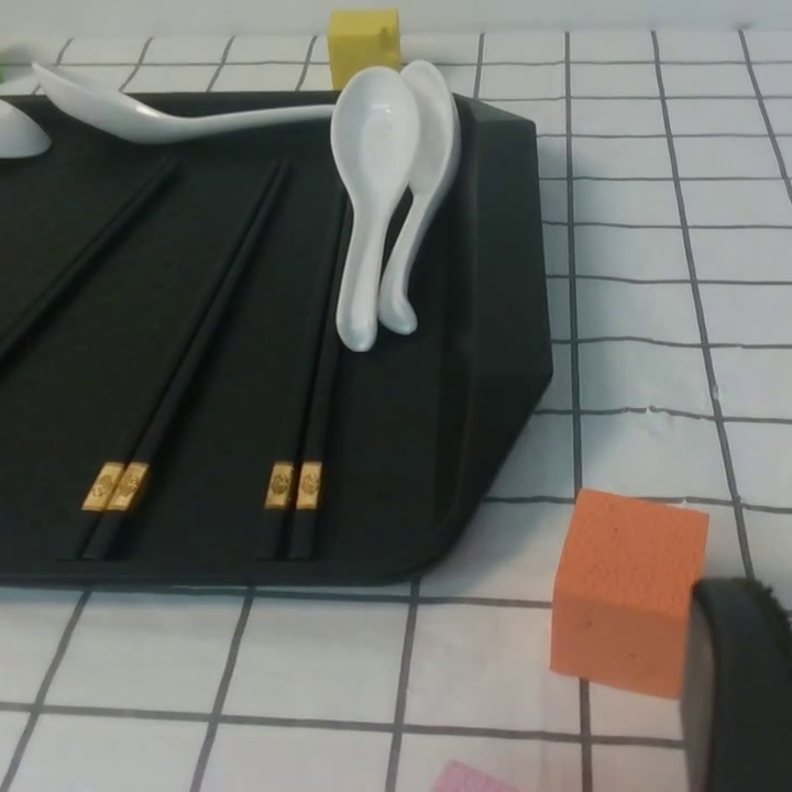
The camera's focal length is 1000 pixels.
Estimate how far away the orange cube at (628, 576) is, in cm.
26.9
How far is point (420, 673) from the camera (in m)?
0.277
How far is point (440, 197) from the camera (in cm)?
42.9
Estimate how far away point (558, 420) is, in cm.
35.1
